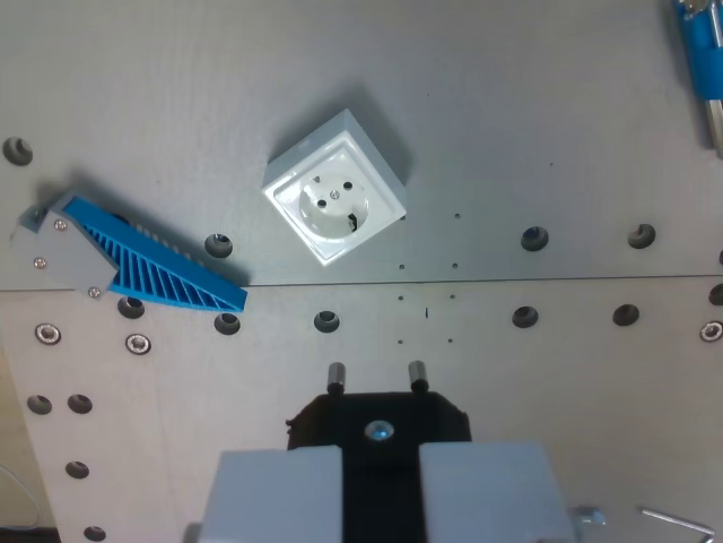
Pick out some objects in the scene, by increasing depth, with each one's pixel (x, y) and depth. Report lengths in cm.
blue metal tool: [700, 22], 36.5 cm
white power socket: [332, 187], 40.2 cm
blue ribbed plastic finger: [148, 269], 42.7 cm
metal bolt: [712, 330], 49.0 cm
metal bolt: [46, 334], 49.1 cm
metal bolt: [139, 344], 49.2 cm

